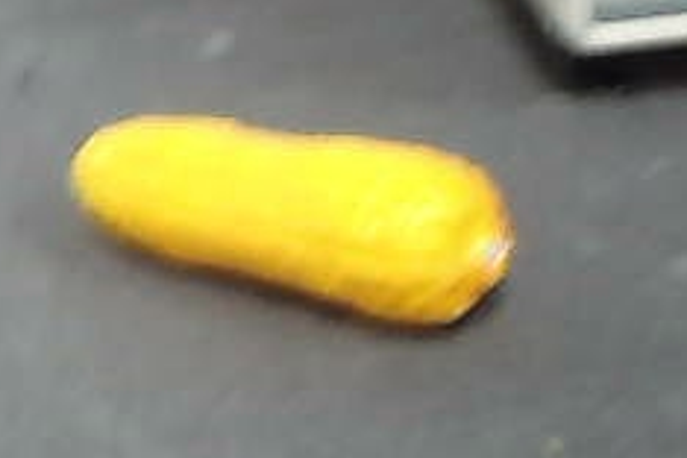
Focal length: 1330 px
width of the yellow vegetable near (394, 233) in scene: 41 mm.
